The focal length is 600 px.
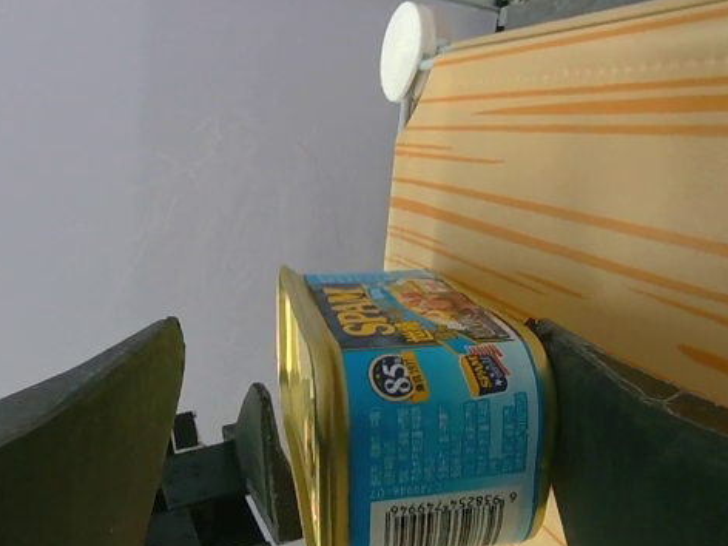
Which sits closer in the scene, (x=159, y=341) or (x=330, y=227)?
(x=159, y=341)

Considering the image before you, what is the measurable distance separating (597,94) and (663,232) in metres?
0.035

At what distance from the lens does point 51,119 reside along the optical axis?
2.003 ft

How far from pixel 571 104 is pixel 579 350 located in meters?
0.057

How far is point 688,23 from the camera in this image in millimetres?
108

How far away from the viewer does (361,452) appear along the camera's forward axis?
0.107 m

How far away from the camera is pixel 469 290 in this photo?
0.182 meters

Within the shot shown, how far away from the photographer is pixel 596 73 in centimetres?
13.0

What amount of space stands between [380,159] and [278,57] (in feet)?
0.569

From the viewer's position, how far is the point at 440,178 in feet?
0.648

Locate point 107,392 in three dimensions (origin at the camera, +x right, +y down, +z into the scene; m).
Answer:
(-0.045, 0.021, 0.104)

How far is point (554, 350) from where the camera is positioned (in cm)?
12.8

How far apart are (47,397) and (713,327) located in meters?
0.113

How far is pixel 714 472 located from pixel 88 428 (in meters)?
0.090

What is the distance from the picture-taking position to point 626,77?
0.122m

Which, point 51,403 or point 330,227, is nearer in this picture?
point 51,403

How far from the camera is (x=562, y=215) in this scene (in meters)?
0.142

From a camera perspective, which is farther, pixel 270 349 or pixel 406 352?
pixel 270 349

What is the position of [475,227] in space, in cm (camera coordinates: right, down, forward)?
(3.3, -1.3, 17.8)

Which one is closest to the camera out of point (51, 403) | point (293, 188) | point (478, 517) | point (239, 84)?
point (51, 403)

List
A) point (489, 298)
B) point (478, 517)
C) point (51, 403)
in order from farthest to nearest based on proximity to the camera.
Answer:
point (489, 298) → point (478, 517) → point (51, 403)

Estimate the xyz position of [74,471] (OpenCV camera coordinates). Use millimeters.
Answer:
(-45, 31, 93)

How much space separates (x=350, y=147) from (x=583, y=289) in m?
0.628
